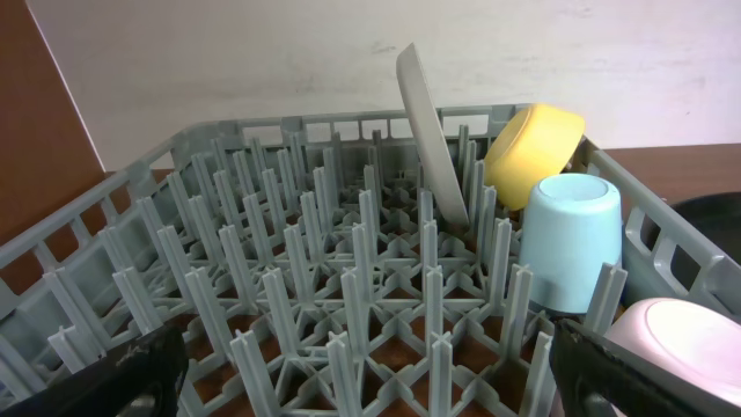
Is my end effector aligned on the white plate at (441, 178) inside 3.3 centimetres?
nope

How far to go forward till I'm level with the yellow bowl at (530, 151) (centimetres)? A rough figure will do. Say it as you would aloud.
twenty-seven centimetres

how much further forward from the gripper tips to the white plate at (441, 178)
Measure in centimetres. A rough figure will do. Say it as you would aloud.
twenty-two centimetres

Right or left: which way to slide the gripper toward the yellow bowl at (530, 151)?
right

